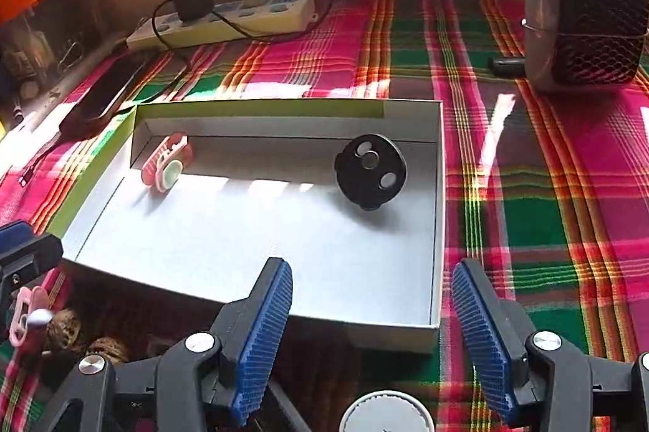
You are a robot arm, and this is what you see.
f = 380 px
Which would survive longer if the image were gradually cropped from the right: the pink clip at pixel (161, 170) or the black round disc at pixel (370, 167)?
The pink clip
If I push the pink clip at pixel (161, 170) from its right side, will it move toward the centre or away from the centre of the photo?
Away from the centre
